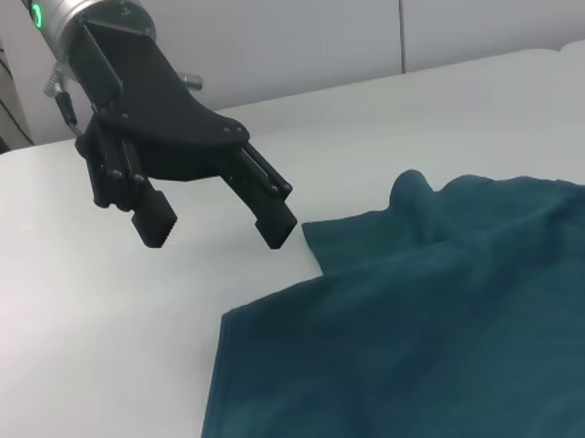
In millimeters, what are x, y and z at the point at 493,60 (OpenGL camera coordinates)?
(207, 164, -825)

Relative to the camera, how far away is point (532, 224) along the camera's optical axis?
0.528 m

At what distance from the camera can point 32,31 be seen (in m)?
0.768

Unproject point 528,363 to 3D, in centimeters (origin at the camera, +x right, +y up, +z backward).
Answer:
(12.6, -7.7, -42.8)

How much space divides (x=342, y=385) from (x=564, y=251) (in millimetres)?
178

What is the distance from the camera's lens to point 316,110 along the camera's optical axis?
776 mm

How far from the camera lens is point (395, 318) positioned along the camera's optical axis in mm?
472

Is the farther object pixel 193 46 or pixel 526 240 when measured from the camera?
pixel 193 46

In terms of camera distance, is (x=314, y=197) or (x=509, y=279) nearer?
(x=509, y=279)

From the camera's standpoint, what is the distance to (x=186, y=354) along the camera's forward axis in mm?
479

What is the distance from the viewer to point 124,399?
0.453 meters

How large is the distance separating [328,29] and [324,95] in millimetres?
65

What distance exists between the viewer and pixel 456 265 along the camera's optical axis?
505mm

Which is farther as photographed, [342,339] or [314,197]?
[314,197]

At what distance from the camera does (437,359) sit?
1.445 feet

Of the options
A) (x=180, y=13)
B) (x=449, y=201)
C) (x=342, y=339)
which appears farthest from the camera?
(x=180, y=13)

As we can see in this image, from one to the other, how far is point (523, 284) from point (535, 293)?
0.035 feet

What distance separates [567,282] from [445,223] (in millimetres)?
93

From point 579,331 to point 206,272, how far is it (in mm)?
246

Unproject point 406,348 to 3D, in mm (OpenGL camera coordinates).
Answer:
(64, -73, -450)

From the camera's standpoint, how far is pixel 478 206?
56.4 cm

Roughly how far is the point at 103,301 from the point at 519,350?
10.69 inches

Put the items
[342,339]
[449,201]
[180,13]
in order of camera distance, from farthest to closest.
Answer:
[180,13] > [449,201] > [342,339]
